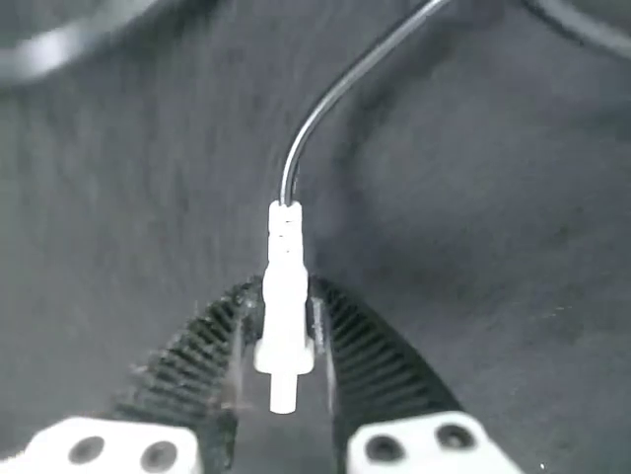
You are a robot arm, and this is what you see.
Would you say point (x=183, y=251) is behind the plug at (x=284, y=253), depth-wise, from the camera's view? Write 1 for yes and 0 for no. 1
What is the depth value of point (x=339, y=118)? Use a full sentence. Looking through the camera, point (x=339, y=118) is about 0.120 m away.
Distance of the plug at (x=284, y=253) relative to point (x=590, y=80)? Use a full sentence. The segment joining point (x=590, y=80) and the plug at (x=284, y=253) has a length of 0.089 m.
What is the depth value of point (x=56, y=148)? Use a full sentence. From the lens, point (x=56, y=148) is about 0.127 m away.
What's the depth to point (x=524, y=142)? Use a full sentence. The distance from the camera to point (x=524, y=142) comes out to 0.121 m.
